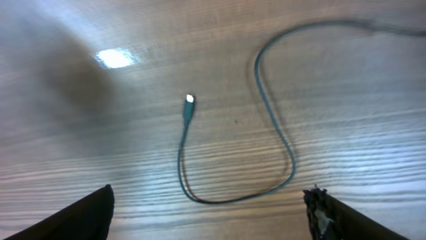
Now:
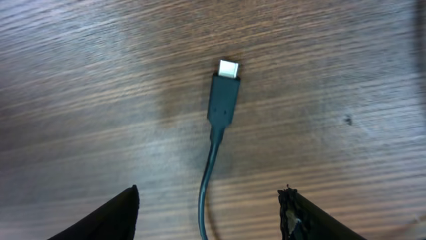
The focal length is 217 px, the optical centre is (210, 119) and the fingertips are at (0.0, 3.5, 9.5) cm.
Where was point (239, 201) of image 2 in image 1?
[196, 158]
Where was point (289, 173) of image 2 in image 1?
[217, 144]
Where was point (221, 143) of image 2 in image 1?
[188, 128]
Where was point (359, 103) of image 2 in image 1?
[238, 115]
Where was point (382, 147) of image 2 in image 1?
[252, 134]
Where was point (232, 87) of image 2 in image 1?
[191, 105]
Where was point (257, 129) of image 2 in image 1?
[202, 123]
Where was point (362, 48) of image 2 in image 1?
[235, 95]
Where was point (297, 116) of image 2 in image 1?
[217, 118]
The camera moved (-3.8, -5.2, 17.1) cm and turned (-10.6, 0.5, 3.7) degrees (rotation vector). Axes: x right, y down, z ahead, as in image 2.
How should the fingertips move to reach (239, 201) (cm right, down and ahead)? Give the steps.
Match in image 1: (196, 158)
Lens distortion: small
With the camera's turn undone = (196, 158) rotated by (10.6, -0.5, -3.7) degrees = (196, 118)
Parallax in y = 118 - 201 = -83 px
Pixels from centre = 118 - 119 = -1 px
Depth = (focal length · move down - pixels from centre · move ahead) / parallax = (217 · (-5.2) - (-1) · 17.1) / (-83) = (-1128.4 - (-17.1)) / (-83) = -1111.3 / (-83) = 13.4 cm
Right of the camera = (x - centre x) · depth / focal length = (239 - 210) · 13.4 / 217 = 1.8 cm
Down from the camera = (y - centre y) · depth / focal length = (201 - 119) · 13.4 / 217 = 5.1 cm
From the fingertips = (right, down, depth) - fingertips = (1.8, 5.1, 13.4) - (0.0, 3.5, 9.5) = (1.8, 1.6, 3.9) cm
Between the fingers? no
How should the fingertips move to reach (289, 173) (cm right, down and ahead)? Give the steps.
Match in image 1: (217, 144)
Lens distortion: small
With the camera's turn undone = (217, 144) rotated by (10.6, -0.5, -3.7) degrees = (215, 103)
Parallax in x = 215 - 289 = -74 px
Pixels from centre = 215 - 210 = 5 px
Depth = (focal length · move right - pixels from centre · move ahead) / parallax = (217 · (-3.8) - 5 · 17.1) / (-74) = (-824.6 - 85.5) / (-74) = -910.1 / (-74) = 12.3 cm
Right of the camera = (x - centre x) · depth / focal length = (289 - 210) · 12.3 / 217 = 4.5 cm
Down from the camera = (y - centre y) · depth / focal length = (173 - 119) · 12.3 / 217 = 3.1 cm
From the fingertips = (right, down, depth) - fingertips = (4.5, 3.1, 12.3) - (0.0, 3.5, 9.5) = (4.5, -0.4, 2.8) cm
Between the fingers? no
